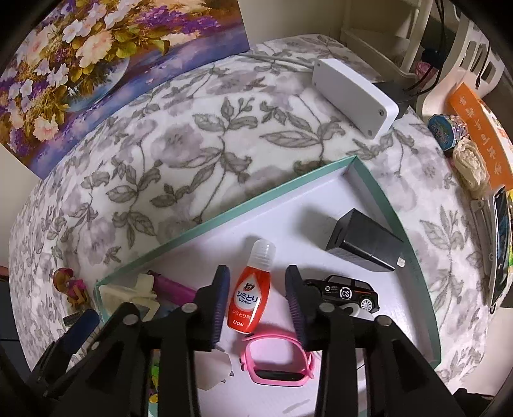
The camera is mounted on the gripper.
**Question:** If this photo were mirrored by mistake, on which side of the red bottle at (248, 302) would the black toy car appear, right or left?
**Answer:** Left

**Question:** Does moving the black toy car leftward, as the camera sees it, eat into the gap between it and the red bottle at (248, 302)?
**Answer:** Yes

